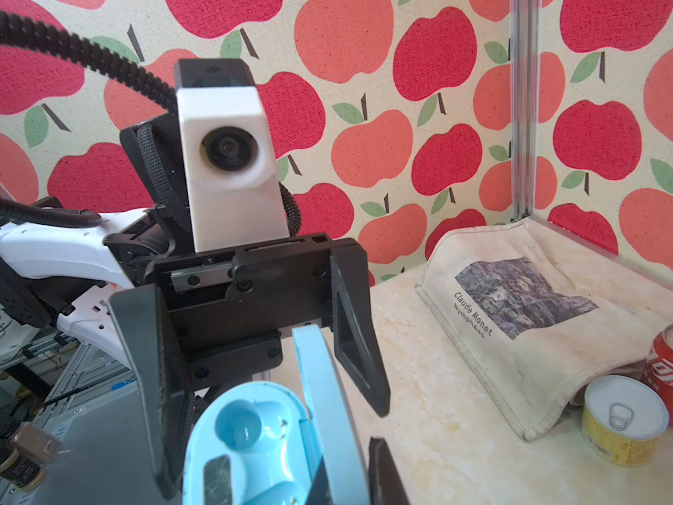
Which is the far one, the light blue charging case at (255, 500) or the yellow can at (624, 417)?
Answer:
the yellow can
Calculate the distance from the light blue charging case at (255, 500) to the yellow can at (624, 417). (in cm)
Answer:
roughly 44.2 centimeters
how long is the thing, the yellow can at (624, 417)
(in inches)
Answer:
roughly 3.7 inches
